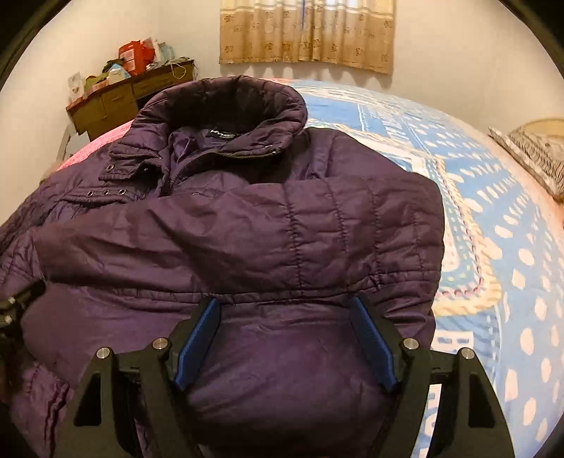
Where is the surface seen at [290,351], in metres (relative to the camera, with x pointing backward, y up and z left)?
(-0.093, -0.053, -0.003)

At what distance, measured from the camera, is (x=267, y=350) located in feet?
0.308

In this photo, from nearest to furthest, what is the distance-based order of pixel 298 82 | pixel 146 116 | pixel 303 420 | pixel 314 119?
1. pixel 303 420
2. pixel 146 116
3. pixel 314 119
4. pixel 298 82

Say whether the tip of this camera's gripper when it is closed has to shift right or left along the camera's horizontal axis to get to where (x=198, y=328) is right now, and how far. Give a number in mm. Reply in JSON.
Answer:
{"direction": "left", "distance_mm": 38}

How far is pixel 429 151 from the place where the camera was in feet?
1.010

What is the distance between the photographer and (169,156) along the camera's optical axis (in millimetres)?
207

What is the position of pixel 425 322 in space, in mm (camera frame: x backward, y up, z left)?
(-95, -46, -77)

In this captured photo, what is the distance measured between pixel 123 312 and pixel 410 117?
72.1cm

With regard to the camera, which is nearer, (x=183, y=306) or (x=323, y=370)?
(x=323, y=370)

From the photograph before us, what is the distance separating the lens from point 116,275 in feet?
0.341

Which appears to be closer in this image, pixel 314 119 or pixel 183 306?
pixel 183 306

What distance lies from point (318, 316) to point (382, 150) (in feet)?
0.892

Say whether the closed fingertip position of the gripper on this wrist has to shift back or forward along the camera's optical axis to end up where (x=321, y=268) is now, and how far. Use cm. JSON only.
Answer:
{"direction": "back", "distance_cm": 2.3}

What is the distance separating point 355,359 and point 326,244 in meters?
0.059

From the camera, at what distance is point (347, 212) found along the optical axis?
10.8cm

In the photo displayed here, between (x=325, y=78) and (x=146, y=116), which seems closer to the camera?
(x=146, y=116)

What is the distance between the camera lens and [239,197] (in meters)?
0.114

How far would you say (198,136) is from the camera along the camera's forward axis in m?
0.238

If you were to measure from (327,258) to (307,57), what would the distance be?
1710 millimetres

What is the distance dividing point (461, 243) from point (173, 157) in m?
0.317

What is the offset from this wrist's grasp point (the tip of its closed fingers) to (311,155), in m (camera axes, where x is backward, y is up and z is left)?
(-0.055, 0.112, -0.023)

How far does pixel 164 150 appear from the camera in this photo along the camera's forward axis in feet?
0.682

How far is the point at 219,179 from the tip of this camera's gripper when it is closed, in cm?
11.0

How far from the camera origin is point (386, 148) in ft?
0.937

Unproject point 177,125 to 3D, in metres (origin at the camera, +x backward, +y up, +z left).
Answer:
(-0.234, 0.152, 0.144)

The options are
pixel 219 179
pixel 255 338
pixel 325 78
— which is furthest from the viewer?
pixel 325 78

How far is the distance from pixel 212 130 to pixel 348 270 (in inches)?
9.93
